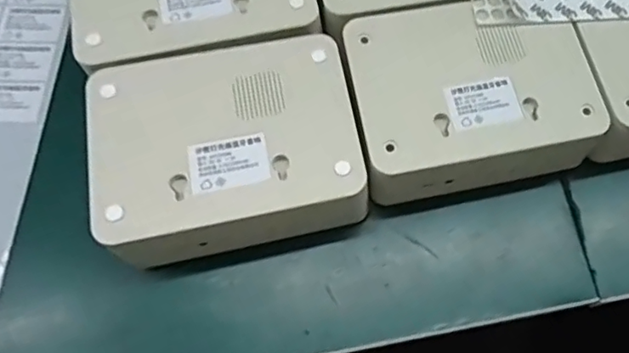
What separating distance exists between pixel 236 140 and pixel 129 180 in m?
0.06

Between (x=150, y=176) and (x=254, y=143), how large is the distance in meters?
0.06

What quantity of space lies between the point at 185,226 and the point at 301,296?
81 mm

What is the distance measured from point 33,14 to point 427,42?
27.3 centimetres

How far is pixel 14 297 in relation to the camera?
34.6 cm

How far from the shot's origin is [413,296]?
0.33m

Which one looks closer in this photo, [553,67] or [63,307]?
[553,67]

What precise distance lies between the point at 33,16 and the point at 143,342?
0.23m

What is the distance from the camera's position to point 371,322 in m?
0.32

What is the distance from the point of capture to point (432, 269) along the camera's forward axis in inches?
12.91

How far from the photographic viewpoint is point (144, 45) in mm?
336

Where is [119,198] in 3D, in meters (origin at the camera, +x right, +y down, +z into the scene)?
(-0.096, 0.011, 0.302)

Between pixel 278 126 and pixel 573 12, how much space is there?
0.625 ft

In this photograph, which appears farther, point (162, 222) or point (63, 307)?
point (63, 307)

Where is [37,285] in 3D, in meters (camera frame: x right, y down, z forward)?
(-0.153, 0.061, 0.348)

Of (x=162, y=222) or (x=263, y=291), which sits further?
(x=263, y=291)

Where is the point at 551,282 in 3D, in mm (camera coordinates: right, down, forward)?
(142, 64, 320)

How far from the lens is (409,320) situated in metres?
0.32

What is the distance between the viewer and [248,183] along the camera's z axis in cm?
30.1

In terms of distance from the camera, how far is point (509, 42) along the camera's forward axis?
31.5 cm

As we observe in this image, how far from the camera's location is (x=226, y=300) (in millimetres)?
341
